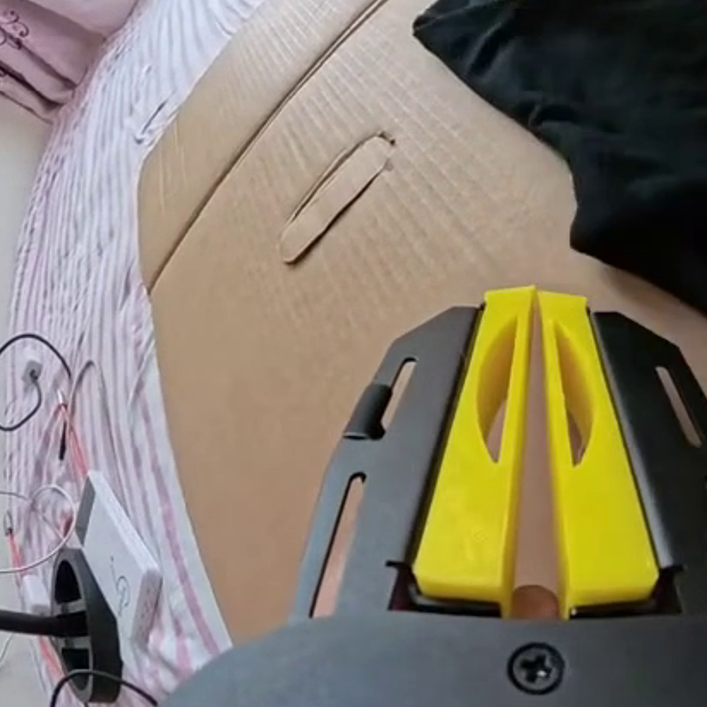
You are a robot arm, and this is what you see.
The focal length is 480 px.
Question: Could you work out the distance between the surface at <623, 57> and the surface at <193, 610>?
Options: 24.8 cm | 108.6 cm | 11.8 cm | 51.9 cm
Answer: 51.9 cm

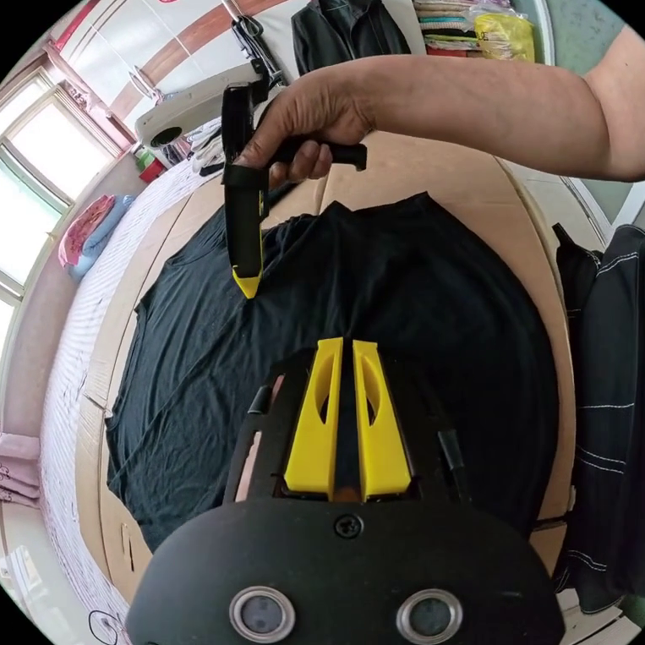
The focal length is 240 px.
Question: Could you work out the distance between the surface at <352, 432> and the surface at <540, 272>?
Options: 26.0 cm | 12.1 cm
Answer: 26.0 cm

